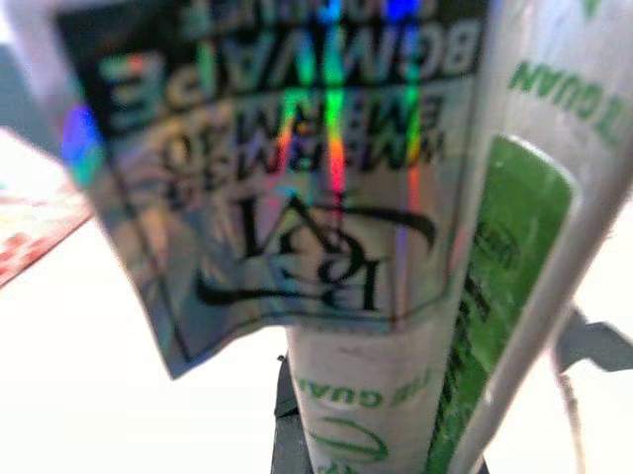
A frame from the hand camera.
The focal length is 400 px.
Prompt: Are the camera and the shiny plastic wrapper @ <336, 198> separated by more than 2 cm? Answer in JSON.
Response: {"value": true}

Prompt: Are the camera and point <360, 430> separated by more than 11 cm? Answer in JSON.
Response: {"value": false}

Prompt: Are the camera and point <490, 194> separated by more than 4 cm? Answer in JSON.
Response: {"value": true}

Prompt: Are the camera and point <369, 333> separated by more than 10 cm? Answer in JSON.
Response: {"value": false}

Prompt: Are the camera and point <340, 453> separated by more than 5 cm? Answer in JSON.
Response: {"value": true}

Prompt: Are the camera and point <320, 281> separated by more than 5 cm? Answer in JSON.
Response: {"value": true}

